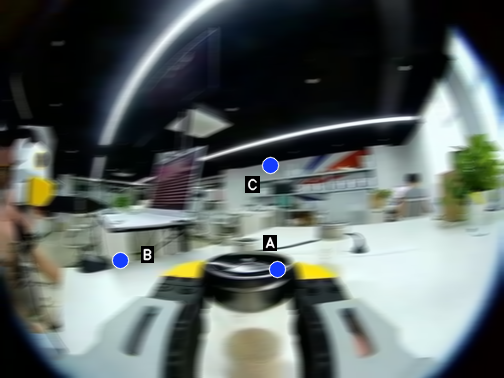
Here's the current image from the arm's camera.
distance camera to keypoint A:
0.1 m
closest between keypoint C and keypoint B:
keypoint B
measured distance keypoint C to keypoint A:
5.7 m
